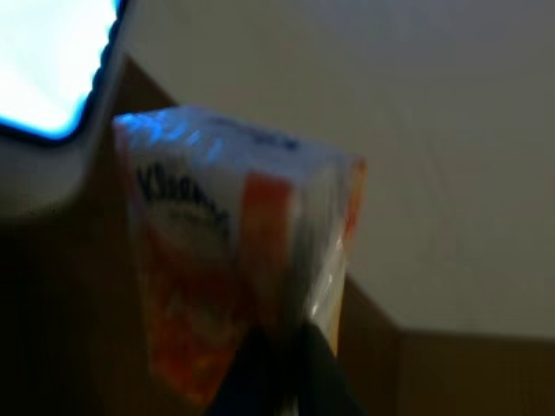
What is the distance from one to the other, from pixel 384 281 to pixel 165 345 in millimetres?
492

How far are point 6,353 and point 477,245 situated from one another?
0.389 meters

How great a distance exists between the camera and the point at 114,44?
0.162 m

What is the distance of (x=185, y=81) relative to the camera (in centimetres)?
28.6

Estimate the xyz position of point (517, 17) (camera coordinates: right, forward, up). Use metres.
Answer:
(0.109, 0.200, 0.087)

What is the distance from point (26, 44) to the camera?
140 millimetres

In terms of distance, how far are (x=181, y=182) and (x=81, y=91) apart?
3.63 inches

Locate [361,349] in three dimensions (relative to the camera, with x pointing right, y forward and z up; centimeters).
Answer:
(11.6, 61.9, -19.4)

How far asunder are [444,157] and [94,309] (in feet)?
0.797

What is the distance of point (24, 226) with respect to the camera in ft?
0.699

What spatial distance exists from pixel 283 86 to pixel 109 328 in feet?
0.577

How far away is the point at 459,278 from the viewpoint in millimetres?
513

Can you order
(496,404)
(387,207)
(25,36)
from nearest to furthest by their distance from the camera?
1. (25,36)
2. (387,207)
3. (496,404)

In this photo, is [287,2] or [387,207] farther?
[387,207]

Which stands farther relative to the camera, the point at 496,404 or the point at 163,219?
the point at 496,404

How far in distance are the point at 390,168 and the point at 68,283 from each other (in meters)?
0.229

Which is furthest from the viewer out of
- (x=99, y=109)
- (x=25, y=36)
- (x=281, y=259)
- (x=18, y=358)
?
(x=18, y=358)

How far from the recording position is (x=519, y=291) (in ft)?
1.681

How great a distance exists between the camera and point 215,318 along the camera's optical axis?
0.331 feet

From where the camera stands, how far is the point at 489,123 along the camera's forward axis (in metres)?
0.269

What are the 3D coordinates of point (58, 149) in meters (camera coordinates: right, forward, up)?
(-0.077, 0.155, 0.021)

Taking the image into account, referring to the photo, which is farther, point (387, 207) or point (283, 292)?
point (387, 207)

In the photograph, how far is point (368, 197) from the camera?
381 mm
